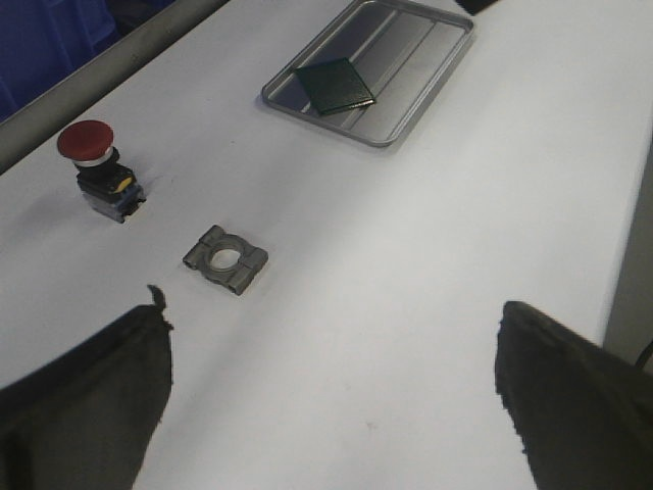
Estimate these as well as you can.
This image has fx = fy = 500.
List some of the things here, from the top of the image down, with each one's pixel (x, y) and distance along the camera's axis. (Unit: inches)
- blue plastic bin: [42, 42], 17.1 in
- silver metal tray: [405, 51], 21.4 in
- dark green square plate: [334, 87], 20.0 in
- red push button: [82, 141], 13.9 in
- gray metal bracket: [237, 278], 14.1 in

